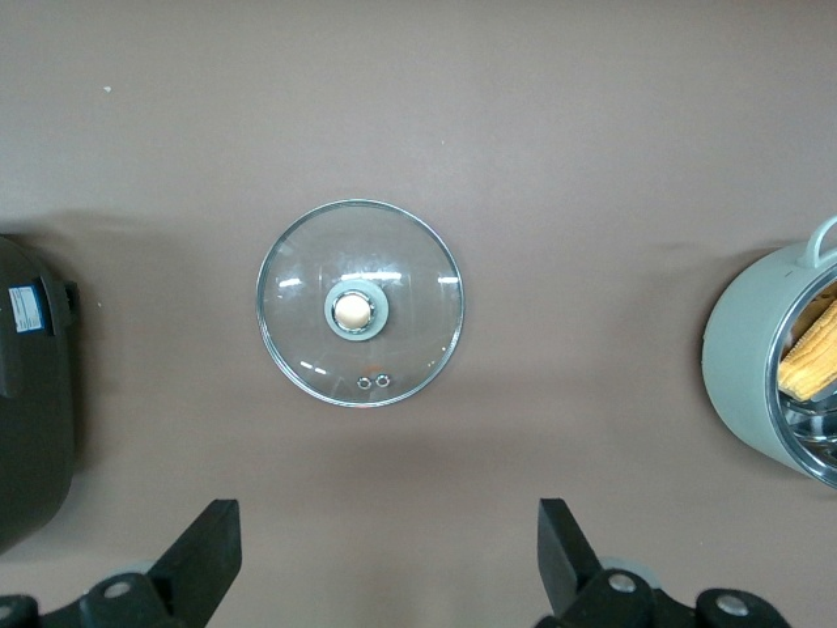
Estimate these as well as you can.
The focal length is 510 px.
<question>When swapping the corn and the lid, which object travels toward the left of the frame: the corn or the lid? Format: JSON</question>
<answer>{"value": "the corn"}</answer>
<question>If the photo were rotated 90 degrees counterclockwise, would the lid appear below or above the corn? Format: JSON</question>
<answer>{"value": "below"}</answer>
